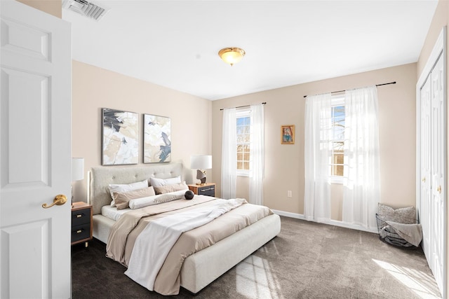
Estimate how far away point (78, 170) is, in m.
2.926
